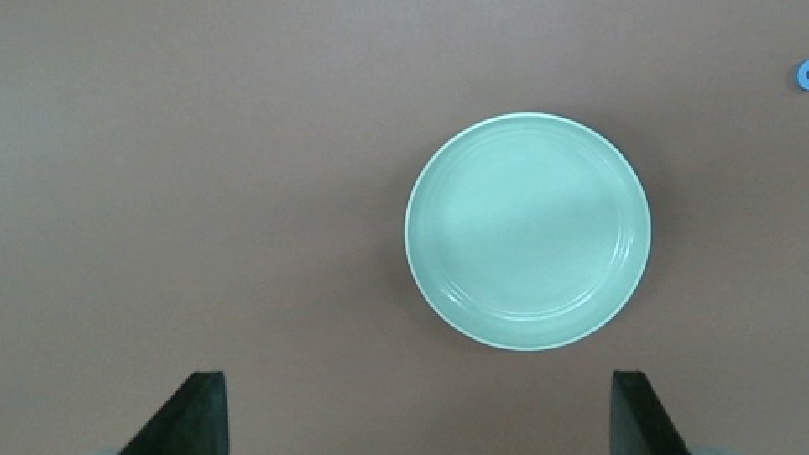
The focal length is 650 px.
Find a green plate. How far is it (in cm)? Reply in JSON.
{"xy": [529, 215], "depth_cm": 54.5}
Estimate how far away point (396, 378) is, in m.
0.574
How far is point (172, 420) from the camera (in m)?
0.126
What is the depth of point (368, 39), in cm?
53.5
